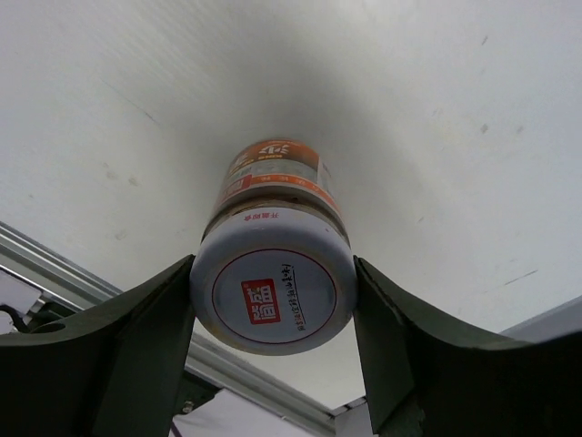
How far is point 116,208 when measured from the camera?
10.37 inches

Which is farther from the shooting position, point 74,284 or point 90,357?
point 74,284

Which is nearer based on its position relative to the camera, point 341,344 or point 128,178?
point 128,178

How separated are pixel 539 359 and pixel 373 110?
0.195 meters

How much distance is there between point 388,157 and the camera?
233 mm

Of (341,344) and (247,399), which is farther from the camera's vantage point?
(247,399)

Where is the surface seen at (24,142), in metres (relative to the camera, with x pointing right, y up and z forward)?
(-0.178, 0.054, 0.235)

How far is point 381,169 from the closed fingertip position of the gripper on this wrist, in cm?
12.3

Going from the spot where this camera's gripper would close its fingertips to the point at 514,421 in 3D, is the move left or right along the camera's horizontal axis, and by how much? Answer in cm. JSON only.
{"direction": "right", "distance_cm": 3.5}

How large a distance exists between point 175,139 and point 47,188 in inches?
4.27

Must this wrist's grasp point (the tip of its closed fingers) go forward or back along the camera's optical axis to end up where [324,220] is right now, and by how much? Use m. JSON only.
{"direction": "back", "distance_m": 0.022}

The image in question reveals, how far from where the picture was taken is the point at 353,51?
196 millimetres

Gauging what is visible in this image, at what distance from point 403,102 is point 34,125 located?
9.21 inches

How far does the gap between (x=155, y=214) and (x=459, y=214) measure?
22.3cm

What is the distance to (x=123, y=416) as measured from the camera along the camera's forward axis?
81 millimetres

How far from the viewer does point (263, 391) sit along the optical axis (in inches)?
16.36

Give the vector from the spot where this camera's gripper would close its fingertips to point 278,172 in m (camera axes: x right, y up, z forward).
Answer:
(0.001, 0.038, 0.001)

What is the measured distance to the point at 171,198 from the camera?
0.257 m

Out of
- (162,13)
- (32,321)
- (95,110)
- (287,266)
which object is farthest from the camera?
(32,321)

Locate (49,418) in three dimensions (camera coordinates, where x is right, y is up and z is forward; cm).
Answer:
(-4.1, -3.3, 6.0)

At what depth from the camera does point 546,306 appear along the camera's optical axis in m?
0.311

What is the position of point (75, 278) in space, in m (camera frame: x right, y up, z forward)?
(-0.188, -0.047, 0.308)

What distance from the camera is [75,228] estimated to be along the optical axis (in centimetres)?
27.6

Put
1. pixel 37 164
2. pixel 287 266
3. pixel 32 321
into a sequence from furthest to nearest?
pixel 32 321
pixel 37 164
pixel 287 266

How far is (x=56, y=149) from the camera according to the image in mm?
237

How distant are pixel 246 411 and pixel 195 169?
1.037 ft

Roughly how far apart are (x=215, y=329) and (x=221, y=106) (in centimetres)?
13.9
